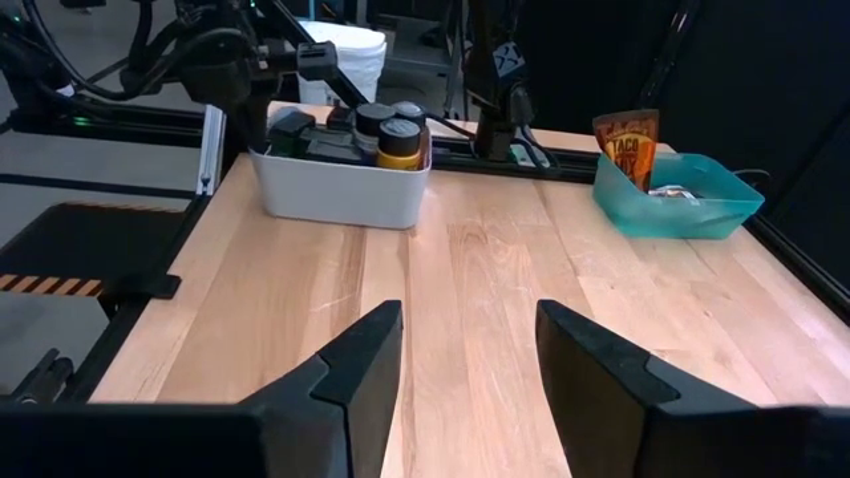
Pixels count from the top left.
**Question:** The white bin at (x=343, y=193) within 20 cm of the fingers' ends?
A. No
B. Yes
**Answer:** A. No

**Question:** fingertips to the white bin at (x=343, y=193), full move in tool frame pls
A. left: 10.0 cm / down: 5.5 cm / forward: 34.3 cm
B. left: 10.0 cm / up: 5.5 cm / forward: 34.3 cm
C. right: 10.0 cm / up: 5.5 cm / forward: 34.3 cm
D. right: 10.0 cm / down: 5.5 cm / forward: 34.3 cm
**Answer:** A. left: 10.0 cm / down: 5.5 cm / forward: 34.3 cm

